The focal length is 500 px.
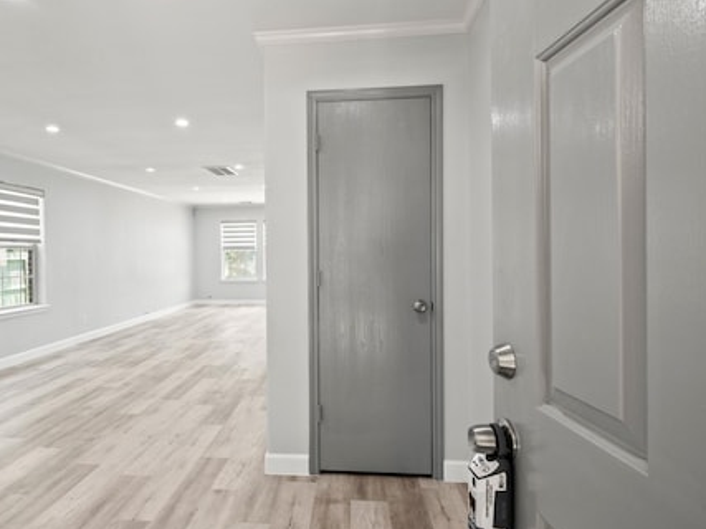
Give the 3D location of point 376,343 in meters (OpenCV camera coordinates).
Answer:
(0.12, 0.44, 2.88)

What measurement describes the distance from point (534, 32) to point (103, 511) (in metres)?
2.76

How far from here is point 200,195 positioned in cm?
1012

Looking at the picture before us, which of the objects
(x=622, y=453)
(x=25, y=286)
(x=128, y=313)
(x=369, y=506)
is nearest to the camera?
(x=622, y=453)

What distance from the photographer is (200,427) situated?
367 centimetres

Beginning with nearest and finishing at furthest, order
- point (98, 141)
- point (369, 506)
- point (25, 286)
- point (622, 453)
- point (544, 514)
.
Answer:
point (622, 453) < point (544, 514) < point (369, 506) < point (98, 141) < point (25, 286)

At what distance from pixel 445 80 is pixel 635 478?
2.57 meters

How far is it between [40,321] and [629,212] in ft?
23.2

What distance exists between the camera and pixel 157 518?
7.86ft

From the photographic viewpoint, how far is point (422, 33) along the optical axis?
2.75m

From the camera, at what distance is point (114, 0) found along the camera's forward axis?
221 centimetres

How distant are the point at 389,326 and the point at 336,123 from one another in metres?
1.19

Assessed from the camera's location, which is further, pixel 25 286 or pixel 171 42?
pixel 25 286

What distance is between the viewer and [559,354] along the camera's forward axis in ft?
2.29

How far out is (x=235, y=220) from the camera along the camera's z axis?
1204 cm

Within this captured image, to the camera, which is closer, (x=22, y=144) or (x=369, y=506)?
(x=369, y=506)

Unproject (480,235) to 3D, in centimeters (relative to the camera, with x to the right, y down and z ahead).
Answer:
(65, -16, 268)

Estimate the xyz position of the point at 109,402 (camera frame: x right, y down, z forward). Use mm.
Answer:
(-2153, 1216, 4246)

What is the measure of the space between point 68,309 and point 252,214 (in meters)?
5.85

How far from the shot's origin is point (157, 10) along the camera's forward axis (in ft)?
7.66

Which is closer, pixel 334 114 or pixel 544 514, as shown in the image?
pixel 544 514

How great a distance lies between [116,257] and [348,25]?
6.80 m

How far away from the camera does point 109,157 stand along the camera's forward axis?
5.94m
